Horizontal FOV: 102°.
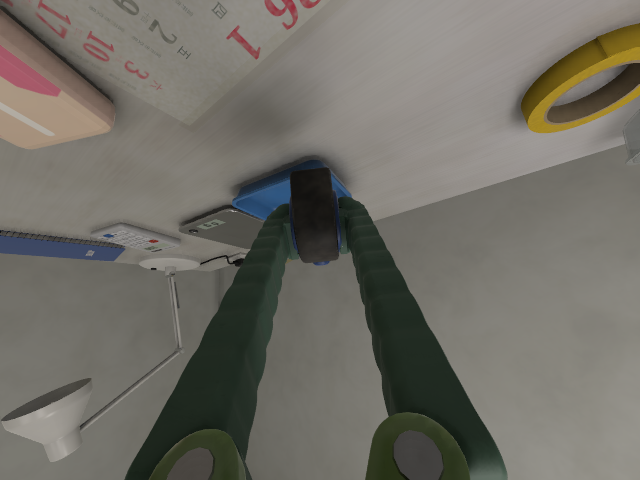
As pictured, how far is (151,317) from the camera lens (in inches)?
57.92

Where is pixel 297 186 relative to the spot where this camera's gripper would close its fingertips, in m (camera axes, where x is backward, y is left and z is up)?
(0.040, 0.015, 0.026)

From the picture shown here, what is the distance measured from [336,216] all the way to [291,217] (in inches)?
1.35

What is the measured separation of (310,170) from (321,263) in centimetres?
8.0

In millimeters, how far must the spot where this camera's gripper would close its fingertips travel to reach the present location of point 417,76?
183

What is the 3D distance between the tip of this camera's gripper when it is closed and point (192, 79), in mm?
178

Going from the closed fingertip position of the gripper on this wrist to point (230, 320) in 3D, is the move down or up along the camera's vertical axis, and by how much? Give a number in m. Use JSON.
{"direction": "down", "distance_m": 0.046}

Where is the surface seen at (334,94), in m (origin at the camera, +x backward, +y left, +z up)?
(-0.271, -0.015, 0.153)

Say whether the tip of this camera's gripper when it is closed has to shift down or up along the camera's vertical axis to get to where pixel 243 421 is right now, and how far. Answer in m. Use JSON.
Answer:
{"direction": "down", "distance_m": 0.071}

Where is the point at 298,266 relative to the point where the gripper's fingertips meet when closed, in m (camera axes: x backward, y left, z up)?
(-1.230, 0.120, -0.165)

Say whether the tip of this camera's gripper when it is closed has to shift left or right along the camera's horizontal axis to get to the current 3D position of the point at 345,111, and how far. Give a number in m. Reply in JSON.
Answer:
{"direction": "right", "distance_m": 0.032}

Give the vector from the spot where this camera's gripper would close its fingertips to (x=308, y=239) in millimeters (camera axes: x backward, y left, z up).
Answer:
(42, 6, -14)

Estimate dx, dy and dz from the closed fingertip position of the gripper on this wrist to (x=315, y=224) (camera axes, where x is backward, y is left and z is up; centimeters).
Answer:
(4.5, 0.1, -0.3)

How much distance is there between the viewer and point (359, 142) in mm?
350

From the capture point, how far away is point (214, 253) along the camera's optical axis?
0.795 meters

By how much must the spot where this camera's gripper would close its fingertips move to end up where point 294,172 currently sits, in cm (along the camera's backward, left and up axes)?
(3.5, 1.7, 3.7)

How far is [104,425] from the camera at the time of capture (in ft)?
3.956

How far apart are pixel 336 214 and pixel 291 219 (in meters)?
0.034

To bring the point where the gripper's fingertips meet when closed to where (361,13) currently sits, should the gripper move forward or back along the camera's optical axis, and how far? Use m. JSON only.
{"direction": "back", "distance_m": 0.033}

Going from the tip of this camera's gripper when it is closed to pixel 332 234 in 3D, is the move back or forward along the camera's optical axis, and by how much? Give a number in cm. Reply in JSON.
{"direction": "back", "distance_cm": 4.3}
